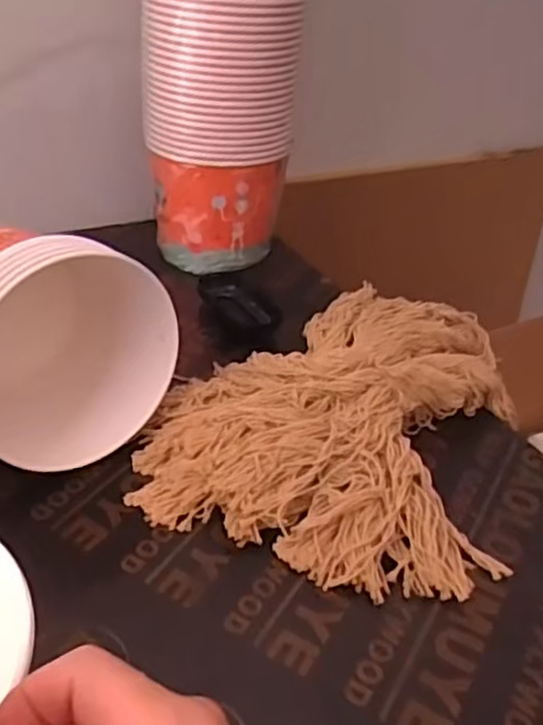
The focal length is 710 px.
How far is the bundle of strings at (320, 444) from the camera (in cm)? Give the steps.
Endpoints: (151, 422), (515, 422)
True size ≈ 30.1 cm
Size in pixels = 515 - 151 = 364 px
Distance from the camera = focal length · true size / size in pixels = 710 · 30.1 / 364 = 58.7 cm
